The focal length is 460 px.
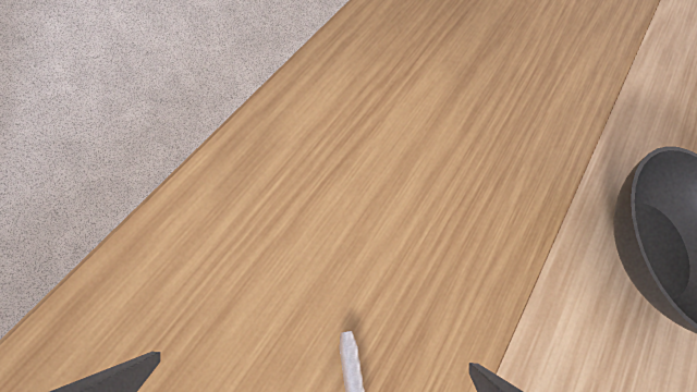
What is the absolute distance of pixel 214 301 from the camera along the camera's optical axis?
214 mm

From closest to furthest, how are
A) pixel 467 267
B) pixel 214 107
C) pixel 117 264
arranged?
pixel 117 264, pixel 467 267, pixel 214 107

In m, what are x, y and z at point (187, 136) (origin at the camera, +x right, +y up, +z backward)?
(-0.392, 0.145, -1.131)

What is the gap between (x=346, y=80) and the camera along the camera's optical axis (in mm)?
284

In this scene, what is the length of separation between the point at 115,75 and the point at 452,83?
1.037m

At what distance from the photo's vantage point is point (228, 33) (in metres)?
1.267

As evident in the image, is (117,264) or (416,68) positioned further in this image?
(416,68)

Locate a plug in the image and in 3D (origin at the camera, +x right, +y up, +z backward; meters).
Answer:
(351, 363), at (0.001, -0.079, -0.220)

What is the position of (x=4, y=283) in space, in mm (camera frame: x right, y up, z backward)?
(-667, -170, -900)

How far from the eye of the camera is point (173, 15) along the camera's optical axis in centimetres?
122.1

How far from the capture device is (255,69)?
4.143 ft

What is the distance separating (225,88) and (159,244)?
1.068m

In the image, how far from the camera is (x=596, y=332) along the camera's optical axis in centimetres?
29.2

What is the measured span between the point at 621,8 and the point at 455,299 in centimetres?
34.4

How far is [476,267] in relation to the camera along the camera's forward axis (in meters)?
0.275

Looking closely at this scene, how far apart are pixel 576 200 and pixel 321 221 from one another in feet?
0.622

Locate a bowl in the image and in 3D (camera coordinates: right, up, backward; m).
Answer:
[661, 232], at (0.230, -0.027, -0.340)

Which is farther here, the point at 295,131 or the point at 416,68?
the point at 416,68

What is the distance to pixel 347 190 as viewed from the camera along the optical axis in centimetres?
25.9
